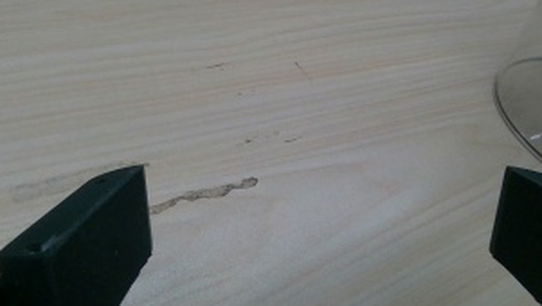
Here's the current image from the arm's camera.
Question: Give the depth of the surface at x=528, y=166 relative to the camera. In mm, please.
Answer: About 183 mm from the camera.

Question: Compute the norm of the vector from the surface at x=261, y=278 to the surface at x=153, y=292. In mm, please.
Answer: About 35 mm apart.

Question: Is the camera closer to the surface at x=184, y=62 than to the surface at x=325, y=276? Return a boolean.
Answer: false

